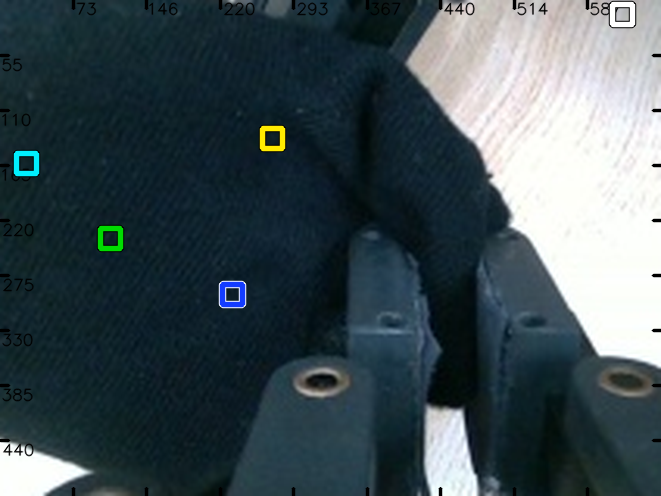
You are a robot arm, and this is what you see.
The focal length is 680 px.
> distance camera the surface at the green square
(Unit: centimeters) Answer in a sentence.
It's 7.7 cm away.
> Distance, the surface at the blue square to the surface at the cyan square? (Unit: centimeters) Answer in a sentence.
They're about 2.7 cm apart.
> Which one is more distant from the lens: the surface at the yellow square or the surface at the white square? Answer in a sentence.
It's the surface at the white square.
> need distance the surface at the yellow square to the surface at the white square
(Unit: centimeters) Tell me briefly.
About 10.1 cm apart.
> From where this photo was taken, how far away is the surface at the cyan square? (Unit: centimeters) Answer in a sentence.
The surface at the cyan square sits about 7.5 cm away.
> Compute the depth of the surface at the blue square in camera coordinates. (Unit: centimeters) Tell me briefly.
8.1 cm or so.
